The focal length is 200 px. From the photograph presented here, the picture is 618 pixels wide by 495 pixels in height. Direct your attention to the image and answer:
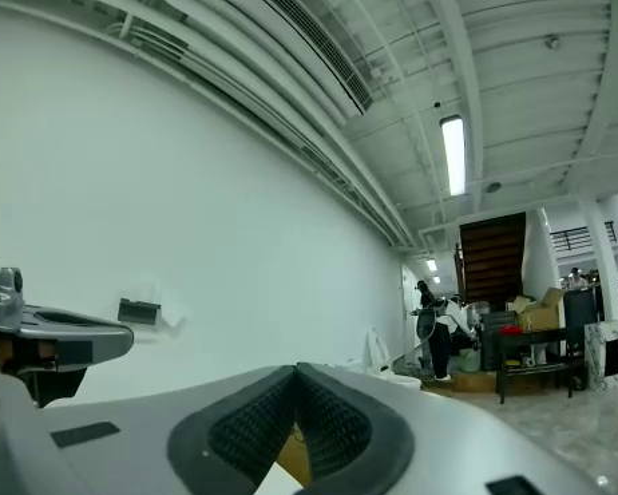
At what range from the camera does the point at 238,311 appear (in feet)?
3.665

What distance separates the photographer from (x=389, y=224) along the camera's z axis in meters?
3.016

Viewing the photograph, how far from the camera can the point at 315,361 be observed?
152.5 cm

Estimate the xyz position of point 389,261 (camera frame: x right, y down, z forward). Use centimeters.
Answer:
(152.9, 25.1, 369.7)

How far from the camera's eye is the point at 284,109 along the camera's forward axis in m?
1.337

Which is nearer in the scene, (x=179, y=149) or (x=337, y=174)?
(x=179, y=149)

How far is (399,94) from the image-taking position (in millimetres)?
1502

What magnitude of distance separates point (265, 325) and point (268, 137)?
143.2 cm

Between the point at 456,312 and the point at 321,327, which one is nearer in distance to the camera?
the point at 321,327

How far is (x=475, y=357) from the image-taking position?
2273 millimetres

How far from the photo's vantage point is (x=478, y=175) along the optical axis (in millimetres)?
2069

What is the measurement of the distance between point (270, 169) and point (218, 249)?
868 millimetres

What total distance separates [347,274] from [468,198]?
232.5 cm

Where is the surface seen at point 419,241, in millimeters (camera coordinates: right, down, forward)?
(2212, -144, 3823)

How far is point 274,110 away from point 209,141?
1.920 feet

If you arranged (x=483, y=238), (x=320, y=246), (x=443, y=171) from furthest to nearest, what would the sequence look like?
1. (x=483, y=238)
2. (x=443, y=171)
3. (x=320, y=246)

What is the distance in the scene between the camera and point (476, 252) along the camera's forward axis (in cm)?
344.5

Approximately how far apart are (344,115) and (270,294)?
1529 millimetres

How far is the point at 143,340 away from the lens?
27.02 inches

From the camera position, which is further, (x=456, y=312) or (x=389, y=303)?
(x=389, y=303)

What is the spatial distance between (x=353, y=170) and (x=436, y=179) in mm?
1046

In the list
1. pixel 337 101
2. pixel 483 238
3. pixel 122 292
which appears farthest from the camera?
pixel 483 238

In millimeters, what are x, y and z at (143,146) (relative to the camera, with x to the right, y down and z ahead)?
(-873, -562, 846)
